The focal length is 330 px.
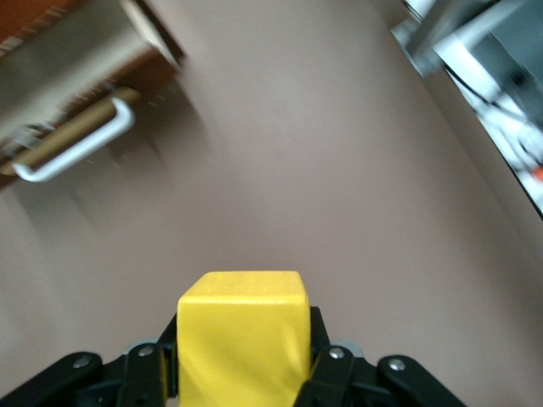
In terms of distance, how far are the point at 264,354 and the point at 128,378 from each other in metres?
0.049

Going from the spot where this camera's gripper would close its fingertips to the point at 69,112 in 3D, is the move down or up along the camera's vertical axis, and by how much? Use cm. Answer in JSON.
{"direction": "up", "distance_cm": 17.0}

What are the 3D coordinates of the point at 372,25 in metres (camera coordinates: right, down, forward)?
(0.166, -0.302, 0.549)

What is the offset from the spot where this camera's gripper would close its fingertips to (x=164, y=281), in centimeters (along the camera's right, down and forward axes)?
(-18.0, 7.5, 40.7)

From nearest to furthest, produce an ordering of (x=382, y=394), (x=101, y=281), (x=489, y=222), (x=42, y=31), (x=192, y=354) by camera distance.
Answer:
(x=382, y=394), (x=192, y=354), (x=42, y=31), (x=489, y=222), (x=101, y=281)

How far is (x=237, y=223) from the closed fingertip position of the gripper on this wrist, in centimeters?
40.2

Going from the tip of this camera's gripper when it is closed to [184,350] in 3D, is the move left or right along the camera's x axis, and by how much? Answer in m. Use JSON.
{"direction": "left", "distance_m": 0.023}

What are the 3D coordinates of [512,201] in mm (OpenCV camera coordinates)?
(387, -6, 528)

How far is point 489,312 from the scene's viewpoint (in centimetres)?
52.8

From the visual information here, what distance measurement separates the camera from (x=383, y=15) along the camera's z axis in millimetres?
548

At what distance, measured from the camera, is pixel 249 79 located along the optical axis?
0.564m

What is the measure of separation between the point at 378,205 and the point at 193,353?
1.542 feet

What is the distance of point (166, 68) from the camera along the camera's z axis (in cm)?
42.3

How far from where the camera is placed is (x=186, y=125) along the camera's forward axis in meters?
0.571

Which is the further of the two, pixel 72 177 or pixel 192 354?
pixel 72 177

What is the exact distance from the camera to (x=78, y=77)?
1.476ft

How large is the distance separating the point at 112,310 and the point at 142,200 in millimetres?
203

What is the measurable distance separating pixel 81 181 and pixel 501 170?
71.6cm

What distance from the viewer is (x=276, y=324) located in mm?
127

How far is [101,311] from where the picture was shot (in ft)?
1.898

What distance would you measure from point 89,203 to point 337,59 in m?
0.501

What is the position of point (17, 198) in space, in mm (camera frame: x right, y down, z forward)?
(-467, -11, 593)

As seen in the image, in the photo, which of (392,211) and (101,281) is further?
(101,281)

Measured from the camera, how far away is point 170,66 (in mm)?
423

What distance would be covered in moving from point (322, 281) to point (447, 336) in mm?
221

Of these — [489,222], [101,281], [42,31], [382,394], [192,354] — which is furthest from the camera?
[101,281]

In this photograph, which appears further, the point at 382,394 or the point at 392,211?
the point at 392,211
